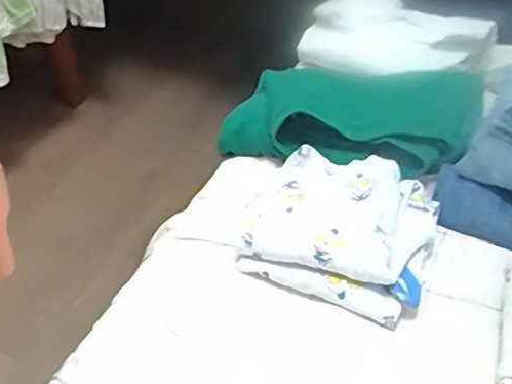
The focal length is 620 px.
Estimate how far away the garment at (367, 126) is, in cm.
75.1
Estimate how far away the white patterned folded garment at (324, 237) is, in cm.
61.0
